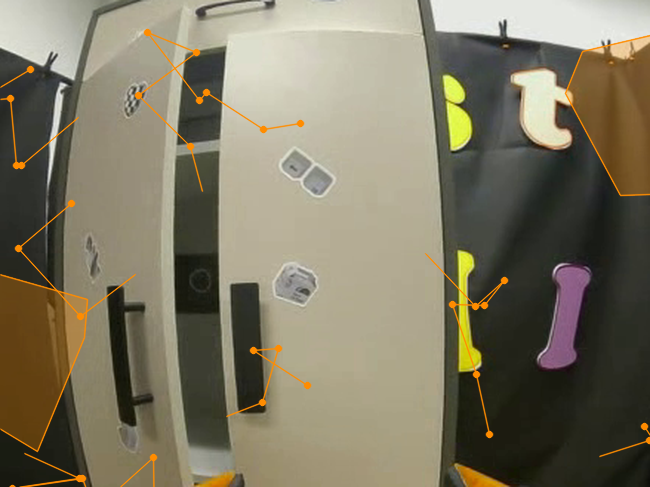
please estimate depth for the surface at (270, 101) approximately 19.2 in
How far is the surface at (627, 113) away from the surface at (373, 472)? approximately 51.7 in
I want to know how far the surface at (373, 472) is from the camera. approximately 17.2 in
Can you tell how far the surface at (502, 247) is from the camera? approximately 40.9 in
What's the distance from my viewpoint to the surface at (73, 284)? approximately 20.9 in
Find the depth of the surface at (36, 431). approximately 33.0 in
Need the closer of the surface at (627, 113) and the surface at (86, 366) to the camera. the surface at (86, 366)
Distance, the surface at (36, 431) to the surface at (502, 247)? approximately 50.3 in
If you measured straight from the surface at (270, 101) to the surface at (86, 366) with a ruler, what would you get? approximately 17.1 in
